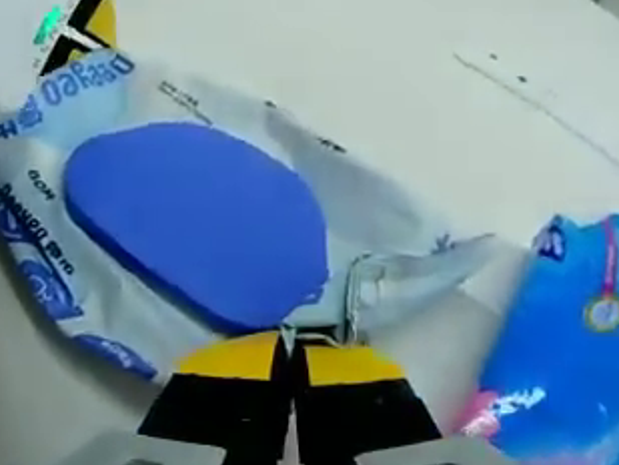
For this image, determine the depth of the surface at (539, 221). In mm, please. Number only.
215
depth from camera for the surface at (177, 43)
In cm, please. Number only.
25.0
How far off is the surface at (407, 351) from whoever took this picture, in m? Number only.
0.159
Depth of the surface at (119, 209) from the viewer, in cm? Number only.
14.7
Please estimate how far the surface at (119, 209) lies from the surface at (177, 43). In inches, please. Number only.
6.2
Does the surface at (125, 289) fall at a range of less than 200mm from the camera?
Yes
